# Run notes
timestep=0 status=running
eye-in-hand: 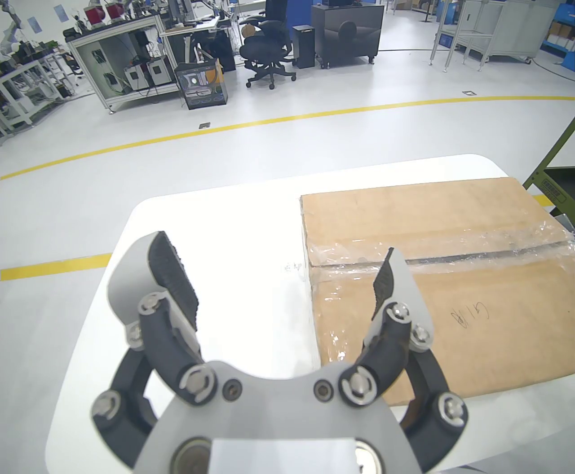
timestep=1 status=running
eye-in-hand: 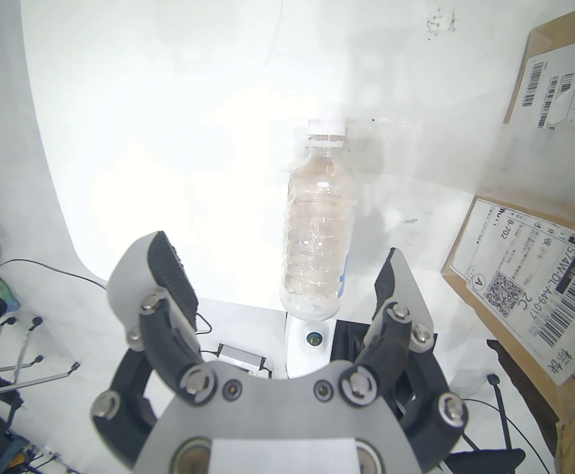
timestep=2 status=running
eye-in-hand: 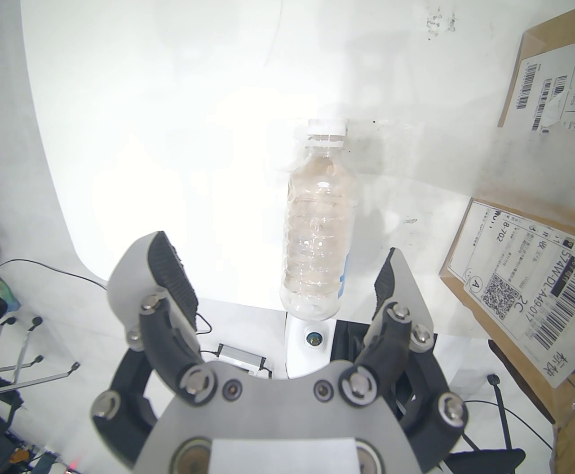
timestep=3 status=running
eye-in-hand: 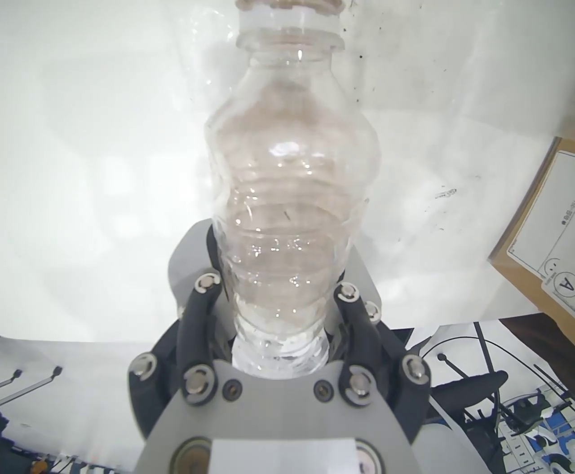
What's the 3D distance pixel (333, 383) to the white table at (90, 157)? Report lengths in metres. roughly 0.15 metres
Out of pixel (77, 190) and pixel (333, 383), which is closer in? pixel (333, 383)
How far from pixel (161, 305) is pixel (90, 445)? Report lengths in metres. The distance is about 3.09 metres.
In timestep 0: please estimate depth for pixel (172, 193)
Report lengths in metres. Roughly 1.53 metres.
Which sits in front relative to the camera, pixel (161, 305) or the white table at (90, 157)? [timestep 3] The white table at (90, 157) is closer.
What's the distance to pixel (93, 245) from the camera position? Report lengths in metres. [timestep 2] I'd estimate 0.29 metres.
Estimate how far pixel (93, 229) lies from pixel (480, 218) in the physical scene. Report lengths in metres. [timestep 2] 0.45 metres
